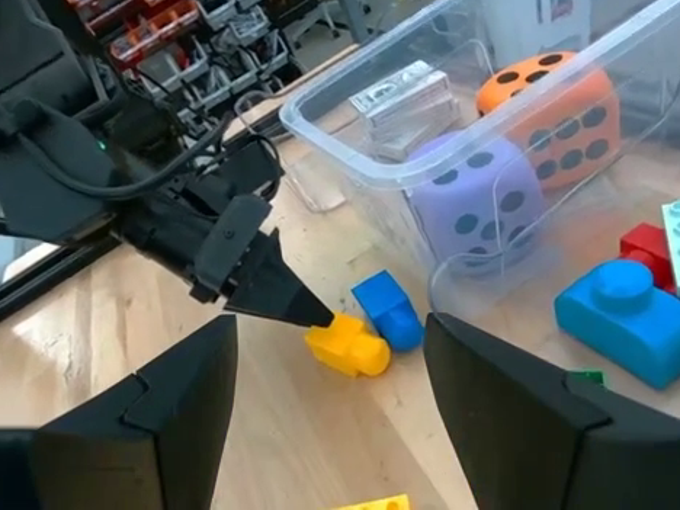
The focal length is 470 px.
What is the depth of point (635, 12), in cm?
32.8
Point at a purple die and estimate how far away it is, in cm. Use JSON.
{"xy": [480, 205], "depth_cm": 29.0}
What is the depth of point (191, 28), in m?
2.10
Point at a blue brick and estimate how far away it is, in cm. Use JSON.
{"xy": [619, 314], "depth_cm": 24.3}
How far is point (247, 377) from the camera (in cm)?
39.0
